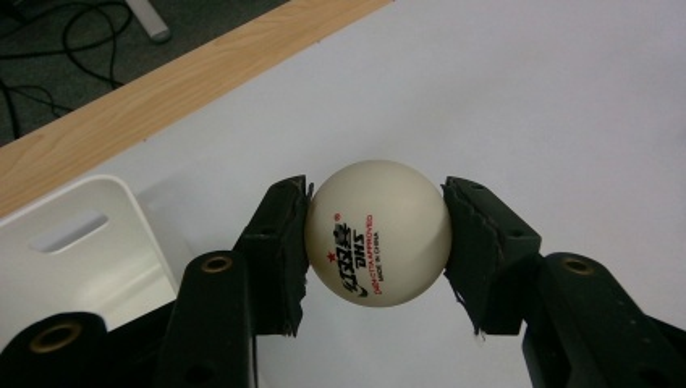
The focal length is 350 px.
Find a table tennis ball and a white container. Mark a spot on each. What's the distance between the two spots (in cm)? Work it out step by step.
Table tennis ball: pixel (377, 222), depth: about 8.4 cm
White container: pixel (84, 262), depth: about 24.1 cm
Difference across the image: about 19.1 cm
Depth difference = 24.1 - 8.4 = 15.7 cm
Distance = sqrt(difference across the image^2 + depth difference^2) = sqrt(19.1^2 + 15.7^2) = 24.7 cm
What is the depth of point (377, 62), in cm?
36.1
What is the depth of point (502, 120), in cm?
32.9
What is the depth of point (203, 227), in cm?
28.7
